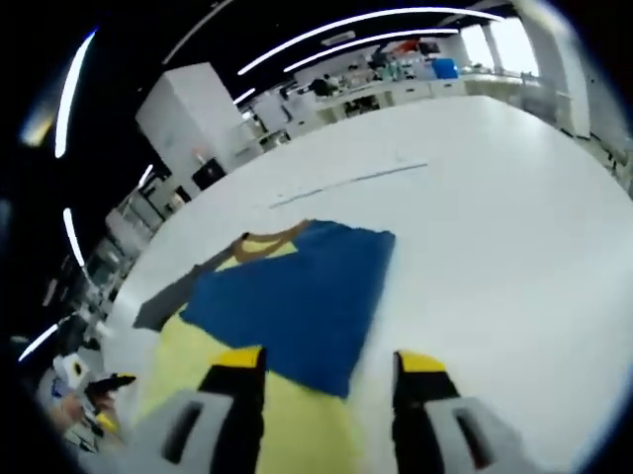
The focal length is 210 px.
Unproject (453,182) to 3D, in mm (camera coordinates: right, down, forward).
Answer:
(164, -92, 220)

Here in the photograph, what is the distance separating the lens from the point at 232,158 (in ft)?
7.539

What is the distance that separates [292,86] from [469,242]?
6562mm

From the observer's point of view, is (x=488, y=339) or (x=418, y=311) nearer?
(x=488, y=339)

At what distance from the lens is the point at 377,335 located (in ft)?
0.478

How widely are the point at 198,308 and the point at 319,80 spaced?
246.17 inches

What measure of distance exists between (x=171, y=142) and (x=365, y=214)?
10.040ft

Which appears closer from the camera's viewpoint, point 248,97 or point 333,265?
point 333,265

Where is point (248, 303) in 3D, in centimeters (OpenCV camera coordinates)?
(-8.7, 5.6, 21.8)

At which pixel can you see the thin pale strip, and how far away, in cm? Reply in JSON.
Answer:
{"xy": [346, 182], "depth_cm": 32.8}

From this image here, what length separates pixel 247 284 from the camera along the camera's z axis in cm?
24.0

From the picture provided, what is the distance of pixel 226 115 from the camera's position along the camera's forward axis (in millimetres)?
2193

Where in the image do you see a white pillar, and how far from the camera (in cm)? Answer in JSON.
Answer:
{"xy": [188, 118], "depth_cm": 170.8}

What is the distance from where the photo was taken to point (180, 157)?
6.827 ft

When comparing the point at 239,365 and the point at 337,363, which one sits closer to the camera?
the point at 239,365

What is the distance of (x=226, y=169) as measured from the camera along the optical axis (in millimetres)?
2230

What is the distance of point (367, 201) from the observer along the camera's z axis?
266 millimetres

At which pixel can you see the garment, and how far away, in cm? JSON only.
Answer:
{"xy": [183, 351], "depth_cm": 21.7}

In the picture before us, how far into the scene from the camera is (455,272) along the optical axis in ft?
0.488

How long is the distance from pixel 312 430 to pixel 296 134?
234.6 centimetres
